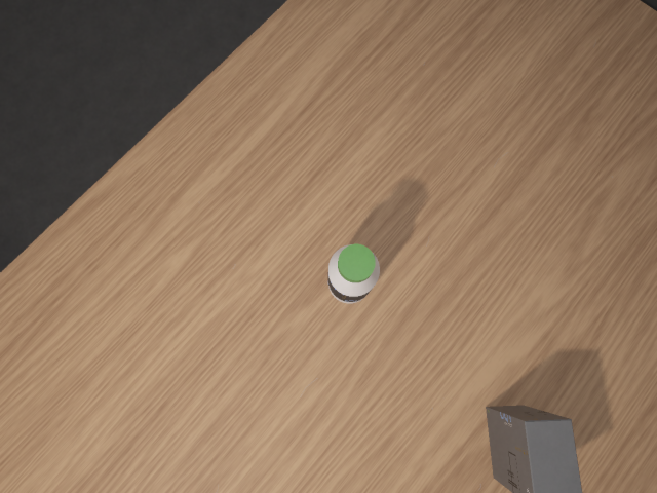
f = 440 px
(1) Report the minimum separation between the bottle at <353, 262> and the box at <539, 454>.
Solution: approximately 157 millimeters
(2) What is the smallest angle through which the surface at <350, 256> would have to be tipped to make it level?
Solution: approximately 0 degrees
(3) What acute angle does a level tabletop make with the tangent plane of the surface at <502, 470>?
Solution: approximately 90 degrees
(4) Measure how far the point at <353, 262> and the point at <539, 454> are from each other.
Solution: approximately 206 millimeters
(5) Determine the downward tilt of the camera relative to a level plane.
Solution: approximately 77 degrees
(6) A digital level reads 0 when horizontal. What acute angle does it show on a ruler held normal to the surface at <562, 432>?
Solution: approximately 90 degrees
